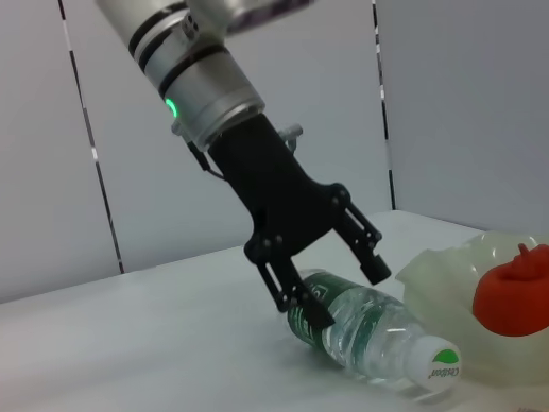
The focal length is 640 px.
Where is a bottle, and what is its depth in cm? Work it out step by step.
Position in the image: (375, 339)
Edges: (362, 374), (390, 296)
Size in pixels = sqrt((390 - 362)**2 + (374 - 296)**2) = 83 px
Real size ~ 5.8 cm
Distance = focal length * real size / size in pixels = 640 * 5.8 / 83 = 44.7 cm
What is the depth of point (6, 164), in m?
0.785
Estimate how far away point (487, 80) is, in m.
0.715
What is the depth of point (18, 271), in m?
0.813
